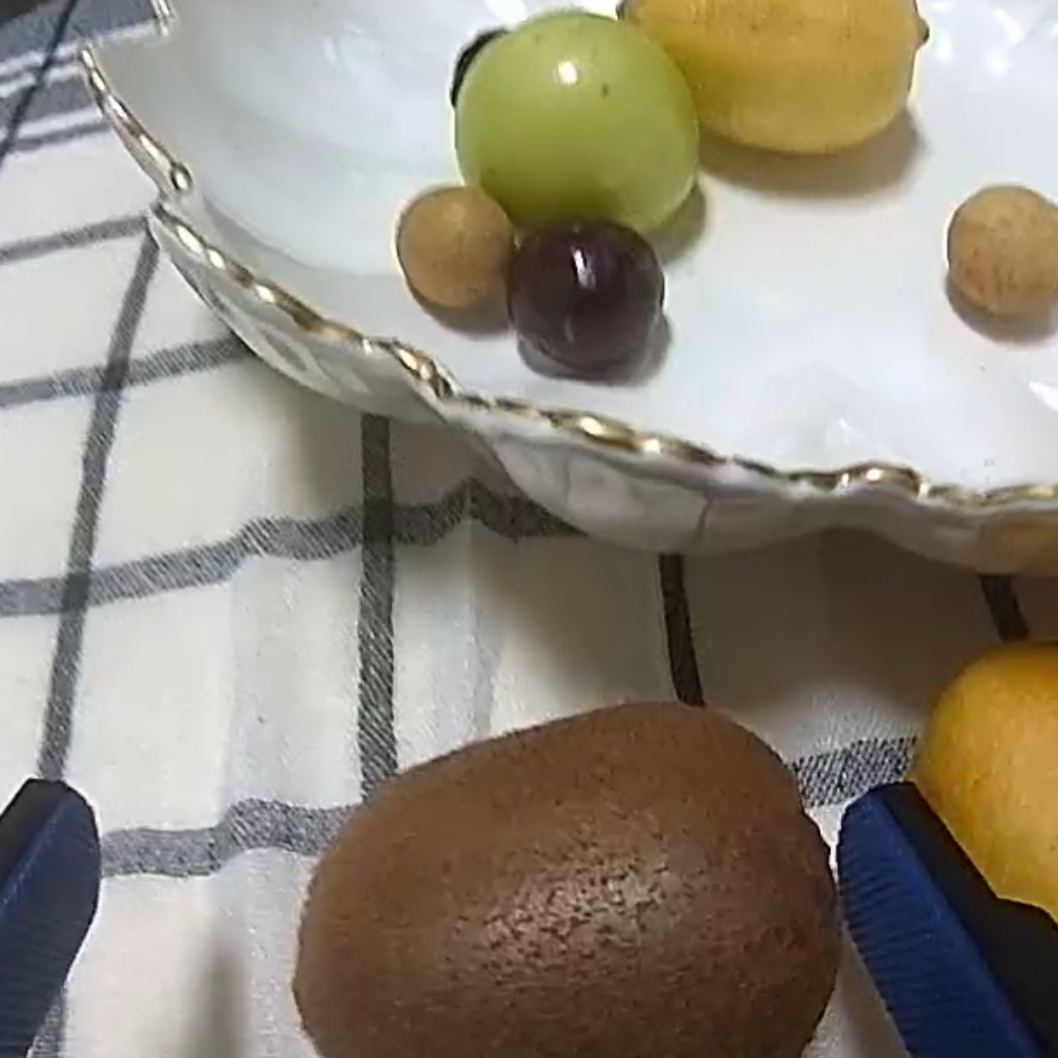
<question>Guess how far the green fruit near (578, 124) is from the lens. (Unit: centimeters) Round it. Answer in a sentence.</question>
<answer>The camera is separated from the green fruit near (578, 124) by 19 cm.</answer>
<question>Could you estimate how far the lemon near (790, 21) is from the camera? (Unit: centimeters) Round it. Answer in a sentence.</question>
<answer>The lemon near (790, 21) has a depth from the camera of 19 cm.</answer>
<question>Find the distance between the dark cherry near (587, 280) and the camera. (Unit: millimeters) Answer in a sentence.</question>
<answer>The estimated depth of the dark cherry near (587, 280) from the camera is 181 mm.</answer>
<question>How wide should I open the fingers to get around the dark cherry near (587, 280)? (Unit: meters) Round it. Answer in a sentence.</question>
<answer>Side to side, the width of the dark cherry near (587, 280) is about 0.03 m.</answer>
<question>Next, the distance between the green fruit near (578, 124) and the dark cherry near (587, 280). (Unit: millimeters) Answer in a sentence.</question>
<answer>As the crow flies, the green fruit near (578, 124) to the dark cherry near (587, 280) is 32 mm.</answer>
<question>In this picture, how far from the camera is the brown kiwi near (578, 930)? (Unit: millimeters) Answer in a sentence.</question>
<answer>Looking through the camera, the brown kiwi near (578, 930) is about 100 mm away.</answer>
